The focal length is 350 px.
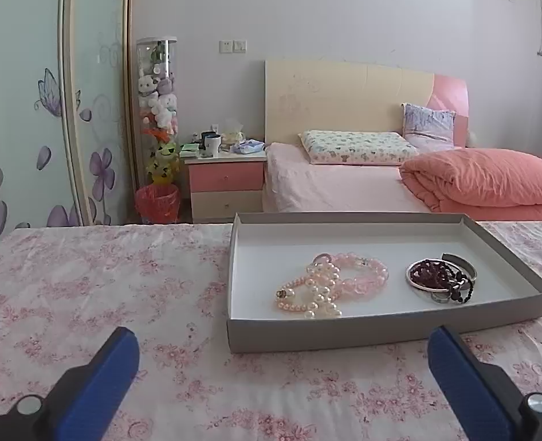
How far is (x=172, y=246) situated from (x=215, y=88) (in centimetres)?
190.2

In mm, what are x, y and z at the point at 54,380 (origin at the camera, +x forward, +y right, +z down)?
(216, -171, 122)

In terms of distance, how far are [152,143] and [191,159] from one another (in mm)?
304

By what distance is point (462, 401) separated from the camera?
0.08 meters

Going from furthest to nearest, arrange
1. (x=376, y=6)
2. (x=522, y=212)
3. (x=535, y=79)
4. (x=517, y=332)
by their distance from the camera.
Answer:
(x=535, y=79) > (x=376, y=6) > (x=522, y=212) > (x=517, y=332)

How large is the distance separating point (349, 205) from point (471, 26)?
1957 millimetres

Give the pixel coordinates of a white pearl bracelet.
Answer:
[314,298]

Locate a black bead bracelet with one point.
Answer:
[460, 291]

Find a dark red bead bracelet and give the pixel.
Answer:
(435, 270)

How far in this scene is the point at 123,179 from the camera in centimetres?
201.9

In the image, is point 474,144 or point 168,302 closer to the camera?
point 168,302

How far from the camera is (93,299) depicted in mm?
316

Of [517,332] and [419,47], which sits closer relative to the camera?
[517,332]

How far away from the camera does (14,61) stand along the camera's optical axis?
84.6 cm

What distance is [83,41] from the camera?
1.32 meters

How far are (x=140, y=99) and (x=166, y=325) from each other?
6.261ft

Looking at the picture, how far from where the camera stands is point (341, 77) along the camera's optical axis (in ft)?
6.84

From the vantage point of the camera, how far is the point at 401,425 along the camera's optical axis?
0.639 ft

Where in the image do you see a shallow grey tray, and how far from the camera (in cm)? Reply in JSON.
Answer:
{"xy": [377, 336], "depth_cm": 26.1}

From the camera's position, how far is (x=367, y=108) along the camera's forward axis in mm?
2161

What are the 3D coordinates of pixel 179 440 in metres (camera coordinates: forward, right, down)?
(0.186, -0.060, 0.138)

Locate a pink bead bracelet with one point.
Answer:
(360,273)
